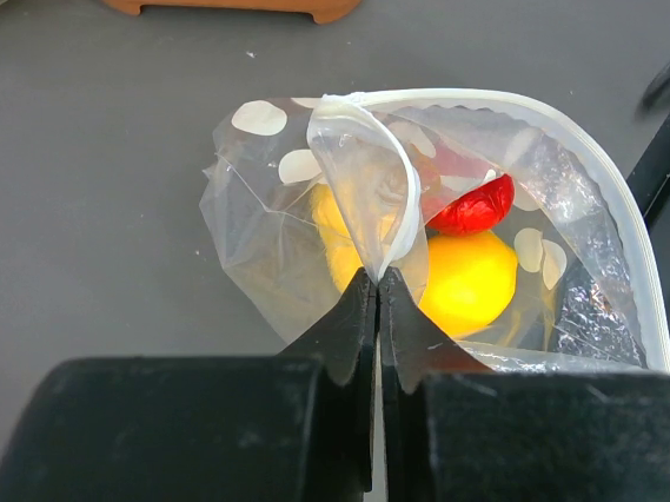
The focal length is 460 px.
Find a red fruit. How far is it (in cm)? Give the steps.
Location: (473, 207)
Opposite edges: (439, 231), (513, 192)
Size in the image = sqrt((513 - 439)^2 + (231 - 192)^2) = 84 px
Real size ≈ 5.0 cm
Distance = focal length * real size / size in the image = 460 * 5.0 / 84 = 27.4 cm
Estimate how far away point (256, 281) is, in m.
0.312
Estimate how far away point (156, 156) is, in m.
0.324
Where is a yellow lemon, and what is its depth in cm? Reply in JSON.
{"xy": [470, 281], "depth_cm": 28.1}
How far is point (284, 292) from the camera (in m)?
0.308
